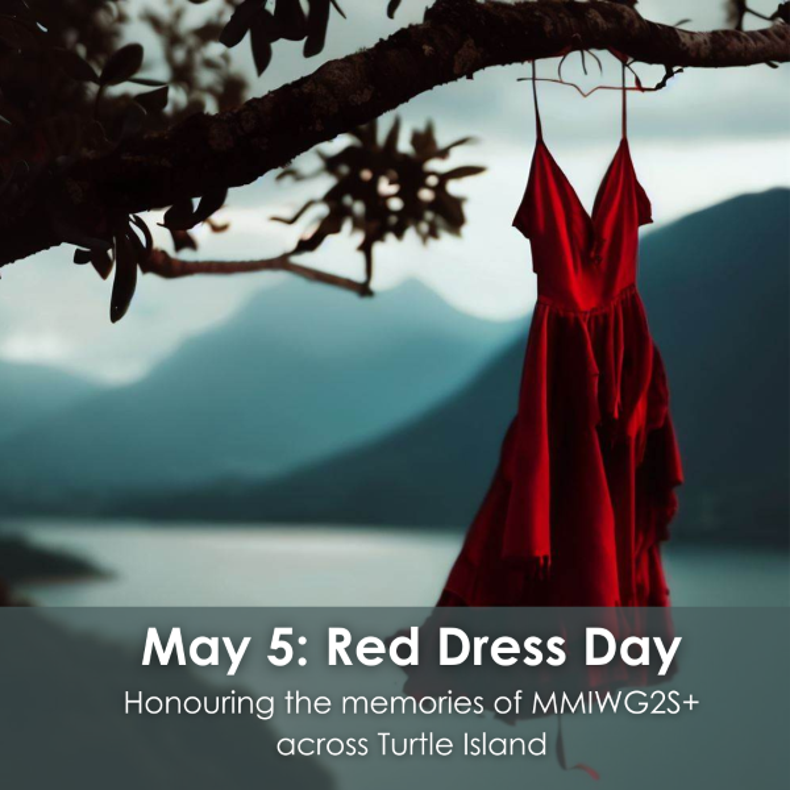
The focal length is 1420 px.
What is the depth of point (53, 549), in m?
5.05
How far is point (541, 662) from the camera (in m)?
3.38
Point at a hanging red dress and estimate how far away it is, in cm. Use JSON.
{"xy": [581, 412], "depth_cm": 330.2}
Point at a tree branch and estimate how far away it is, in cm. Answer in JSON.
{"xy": [246, 266], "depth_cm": 413.6}
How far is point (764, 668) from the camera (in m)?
4.74
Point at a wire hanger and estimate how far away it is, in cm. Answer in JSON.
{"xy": [597, 59], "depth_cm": 322.6}
